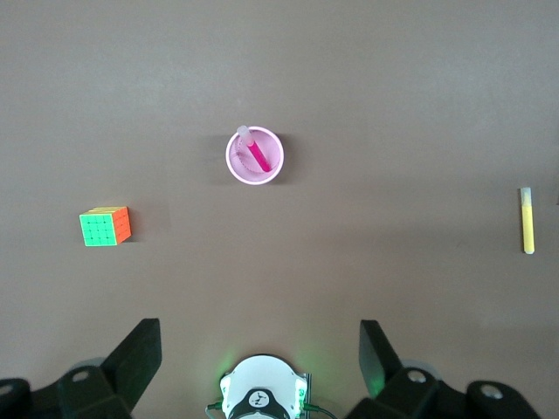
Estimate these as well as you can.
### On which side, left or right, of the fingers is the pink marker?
left

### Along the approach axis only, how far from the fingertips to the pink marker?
35.4 centimetres

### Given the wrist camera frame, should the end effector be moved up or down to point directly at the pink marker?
up

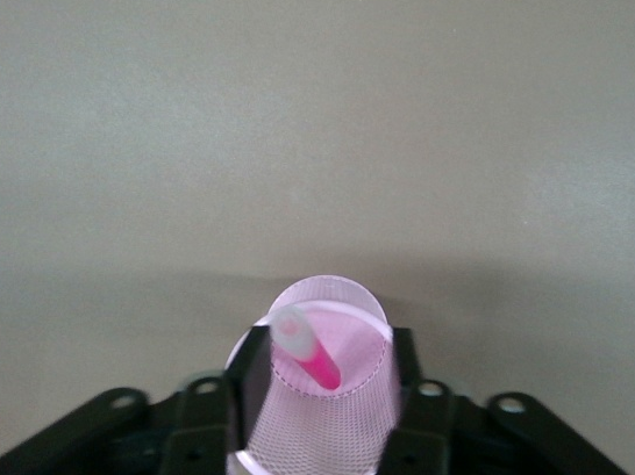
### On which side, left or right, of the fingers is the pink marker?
left

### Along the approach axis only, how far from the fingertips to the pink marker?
4.3 centimetres

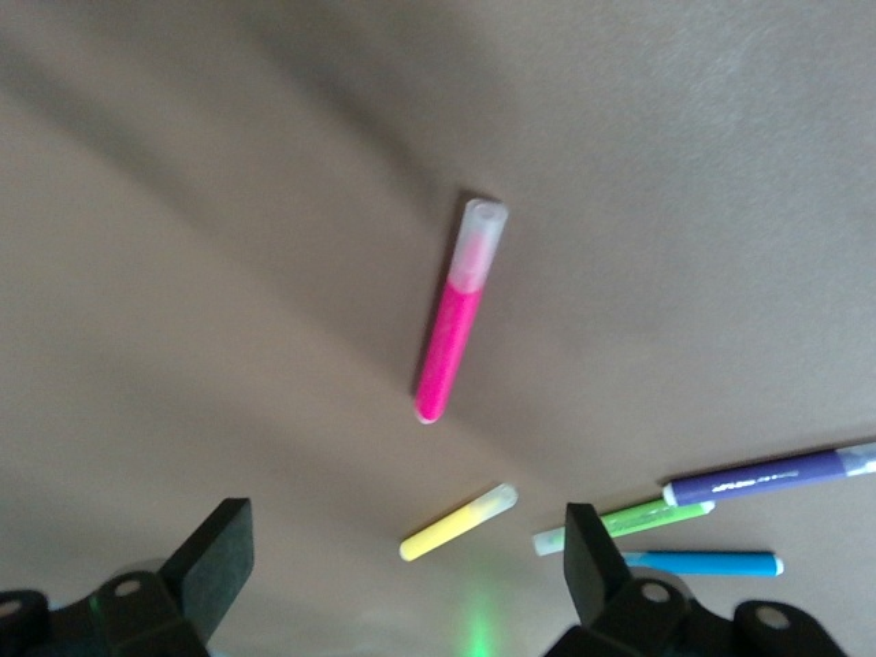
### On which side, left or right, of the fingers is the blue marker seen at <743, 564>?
right

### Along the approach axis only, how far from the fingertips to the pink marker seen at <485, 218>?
3.8 centimetres

